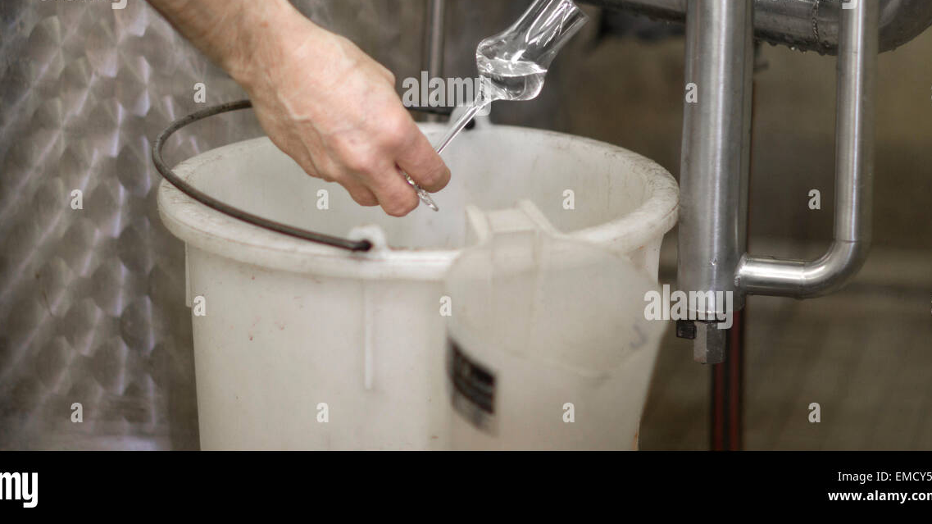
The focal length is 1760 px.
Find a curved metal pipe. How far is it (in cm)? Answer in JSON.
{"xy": [847, 130], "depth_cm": 120.2}
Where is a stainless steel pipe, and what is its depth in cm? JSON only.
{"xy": [716, 97], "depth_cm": 119.0}
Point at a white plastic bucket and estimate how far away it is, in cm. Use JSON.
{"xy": [375, 299], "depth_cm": 117.3}
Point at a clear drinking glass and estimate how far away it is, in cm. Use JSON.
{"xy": [518, 59], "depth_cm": 127.0}
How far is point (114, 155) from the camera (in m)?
1.387
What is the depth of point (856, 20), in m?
1.189
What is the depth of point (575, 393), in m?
1.115
